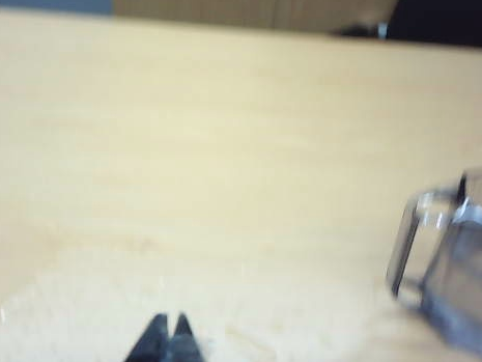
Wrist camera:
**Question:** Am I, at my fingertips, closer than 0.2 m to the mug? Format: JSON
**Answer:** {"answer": false}

